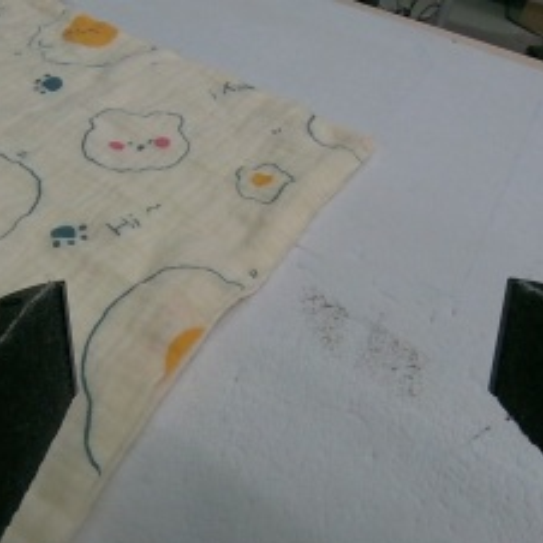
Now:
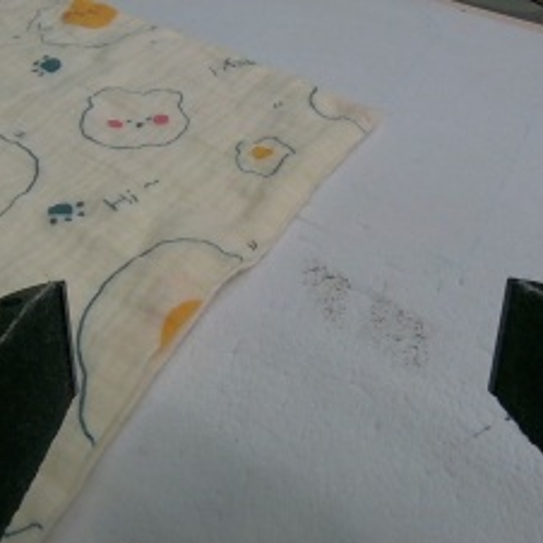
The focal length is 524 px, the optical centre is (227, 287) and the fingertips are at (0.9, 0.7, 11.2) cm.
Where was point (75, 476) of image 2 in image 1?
[81, 505]
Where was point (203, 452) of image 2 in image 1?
[205, 481]
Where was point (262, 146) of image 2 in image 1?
[261, 172]
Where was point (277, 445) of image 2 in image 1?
[278, 474]
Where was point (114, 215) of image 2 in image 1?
[116, 239]
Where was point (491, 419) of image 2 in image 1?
[483, 449]
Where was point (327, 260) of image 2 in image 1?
[325, 289]
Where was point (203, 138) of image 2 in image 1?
[203, 162]
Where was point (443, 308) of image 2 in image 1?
[437, 339]
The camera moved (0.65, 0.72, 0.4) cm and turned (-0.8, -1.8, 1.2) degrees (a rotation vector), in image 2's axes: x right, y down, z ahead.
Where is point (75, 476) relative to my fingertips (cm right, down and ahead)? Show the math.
Match in image 1: (81, 505)
Lens distortion: small
With the camera's turn undone = (81, 505) rotated by (0.8, 1.8, -1.2) degrees = (104, 498)
Parallax in x = 104 - 75 = 29 px
Pixels from centre = 104 - 227 = -123 px
Depth = (focal length · move right - pixels from centre · move ahead) / parallax = (524 · 0.65 - (-123) · 0.4) / 29 = (340.6 - (-49.2)) / 29 = 389.8 / 29 = 13.4 cm
Right of the camera = (x - centre x) · depth / focal length = (75 - 227) · 13.4 / 524 = -3.9 cm
Down from the camera = (y - centre y) · depth / focal length = (476 - 287) · 13.4 / 524 = 4.8 cm
Offset = (right, down, depth) - fingertips = (-3.9, 4.8, 13.4) - (0.9, 0.7, 11.2) = (-4.8, 4.1, 2.2) cm
If I closed now, would that point be between the fingertips? no
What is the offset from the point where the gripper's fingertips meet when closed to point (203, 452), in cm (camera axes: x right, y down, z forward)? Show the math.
Match in image 1: (205, 481)
Lens distortion: small
With the camera's turn undone = (205, 481) rotated by (0.8, 1.8, -1.2) degrees = (226, 473)
Parallax in x = 226 - 203 = 23 px
Pixels from centre = 226 - 227 = -1 px
Depth = (focal length · move right - pixels from centre · move ahead) / parallax = (524 · 0.65 - (-1) · 0.4) / 23 = (340.6 - (-0.4)) / 23 = 341 / 23 = 14.8 cm
Right of the camera = (x - centre x) · depth / focal length = (203 - 227) · 14.8 / 524 = -0.7 cm
Down from the camera = (y - centre y) · depth / focal length = (452 - 287) · 14.8 / 524 = 4.7 cm
Offset = (right, down, depth) - fingertips = (-0.7, 4.7, 14.8) - (0.9, 0.7, 11.2) = (-1.6, 4.0, 3.6) cm
If I closed now, would that point be between the fingertips? no
